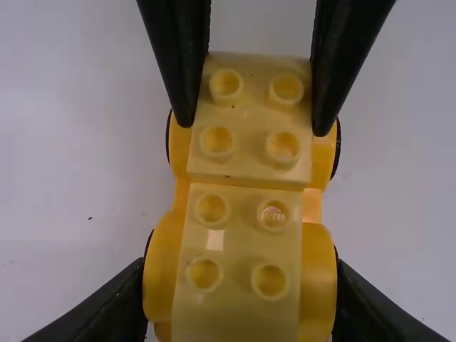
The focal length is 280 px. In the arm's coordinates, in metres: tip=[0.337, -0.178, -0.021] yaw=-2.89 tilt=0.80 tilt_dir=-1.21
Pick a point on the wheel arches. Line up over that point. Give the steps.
Wheel arches: at (165, 271)
Where the gripper would land: (235, 274)
Offset right in the picture ≈ -0.015 m
Offset up in the picture ≈ 0.001 m
Picture right, in the arm's axes = (cos(yaw), sin(yaw)) = (cos(-2.89), sin(-2.89)) = (-0.969, -0.249)
Picture up, in the arm's axes = (-sin(yaw), cos(yaw)) = (0.249, -0.969)
Move = offset right × picture right + offset up × picture up = -0.015 × (-0.969, -0.249) + 0.001 × (0.249, -0.969) = (0.015, 0.003) m
Goal = tip + move = (0.337, -0.178) + (0.015, 0.003) = (0.352, -0.175) m
Distance to move = √(0.015² + 0.003²) = 0.015 m
Lined up already (within 0.02 m)? 0.015 < 0.02, so yes
